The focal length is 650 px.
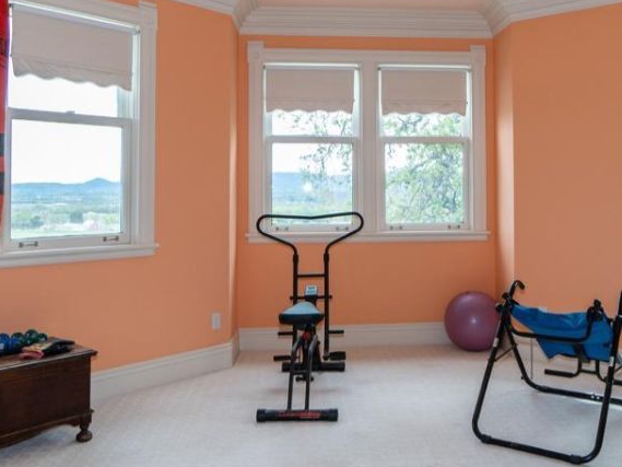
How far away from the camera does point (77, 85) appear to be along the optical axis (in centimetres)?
413

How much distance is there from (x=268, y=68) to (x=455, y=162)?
1.72 m

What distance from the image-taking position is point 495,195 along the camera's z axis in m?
5.26

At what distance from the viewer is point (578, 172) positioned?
14.6ft

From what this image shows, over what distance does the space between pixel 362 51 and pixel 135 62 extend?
1825 millimetres

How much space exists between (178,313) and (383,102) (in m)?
2.27

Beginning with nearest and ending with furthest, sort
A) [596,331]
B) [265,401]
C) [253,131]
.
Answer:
[596,331]
[265,401]
[253,131]

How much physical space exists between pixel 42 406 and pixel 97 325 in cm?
83

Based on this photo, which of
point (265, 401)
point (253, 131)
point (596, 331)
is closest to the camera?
point (596, 331)

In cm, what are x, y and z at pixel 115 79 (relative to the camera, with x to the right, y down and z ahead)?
(-122, -98, 421)

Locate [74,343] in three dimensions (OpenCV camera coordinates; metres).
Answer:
(-1.22, 0.57, 3.68)

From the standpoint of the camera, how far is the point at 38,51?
3869 millimetres

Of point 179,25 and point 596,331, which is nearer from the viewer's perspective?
point 596,331

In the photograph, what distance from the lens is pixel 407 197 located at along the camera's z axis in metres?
5.35

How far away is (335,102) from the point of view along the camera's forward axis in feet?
17.2

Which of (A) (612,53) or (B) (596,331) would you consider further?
(A) (612,53)

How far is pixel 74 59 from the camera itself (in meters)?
4.02

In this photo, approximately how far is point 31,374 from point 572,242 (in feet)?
11.3

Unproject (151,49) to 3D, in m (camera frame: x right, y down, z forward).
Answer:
(-1.03, -1.21, 4.33)

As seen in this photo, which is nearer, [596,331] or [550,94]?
[596,331]

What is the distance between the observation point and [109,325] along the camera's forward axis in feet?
14.0

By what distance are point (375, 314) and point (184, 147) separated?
2051 mm

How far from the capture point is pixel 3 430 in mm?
3317
